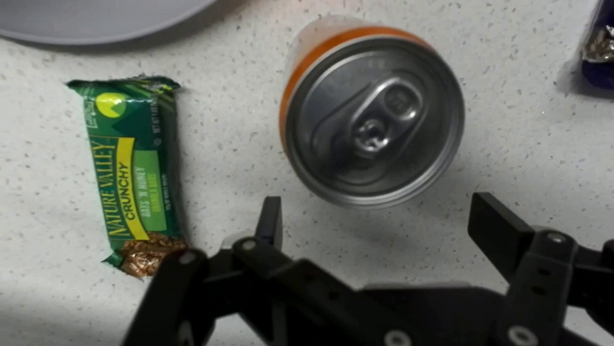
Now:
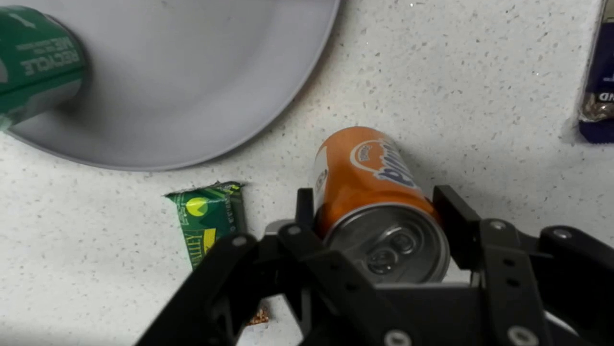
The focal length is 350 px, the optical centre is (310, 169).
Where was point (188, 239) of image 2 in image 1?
[95, 150]
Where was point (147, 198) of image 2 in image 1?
[46, 92]
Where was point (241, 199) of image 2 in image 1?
[174, 109]
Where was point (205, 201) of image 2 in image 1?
[123, 98]
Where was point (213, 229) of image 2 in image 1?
[130, 139]
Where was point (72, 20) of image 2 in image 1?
out of view
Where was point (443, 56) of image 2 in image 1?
out of view
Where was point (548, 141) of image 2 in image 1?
[542, 85]
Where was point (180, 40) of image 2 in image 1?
out of view
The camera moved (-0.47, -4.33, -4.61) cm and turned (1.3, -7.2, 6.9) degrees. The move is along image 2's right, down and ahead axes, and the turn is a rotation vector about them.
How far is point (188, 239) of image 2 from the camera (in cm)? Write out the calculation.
In image 1: (95, 150)
Lens distortion: small
With the camera's turn undone = (95, 150) rotated by (-1.3, 7.2, -6.9) degrees = (151, 181)
Disparity in y = 181 - 239 = -58 px
Pixels from centre = 181 - 169 = 12 px
Depth = (focal length · move down - pixels from centre · move ahead) / disparity = (350 · (-4.33) - 12 · (-4.61)) / (-58) = (-1515.5 - (-55.32)) / (-58) = -1460.18 / (-58) = 25.2 cm
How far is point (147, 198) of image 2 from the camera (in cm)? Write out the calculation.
In image 1: (46, 92)
Lens distortion: small
With the camera's turn undone = (46, 92) rotated by (-1.3, 7.2, -6.9) degrees = (104, 133)
Disparity in y = 133 - 198 = -65 px
Pixels from centre = 133 - 169 = -36 px
Depth = (focal length · move down - pixels from centre · move ahead) / disparity = (350 · (-4.33) - (-36) · (-4.61)) / (-65) = (-1515.5 - 165.96) / (-65) = -1681.46 / (-65) = 25.9 cm
